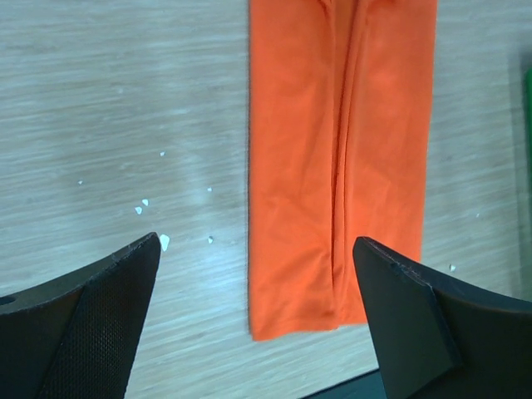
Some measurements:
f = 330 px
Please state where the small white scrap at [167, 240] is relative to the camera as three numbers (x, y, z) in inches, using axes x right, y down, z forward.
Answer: (-4.0, 1.6, 13.3)
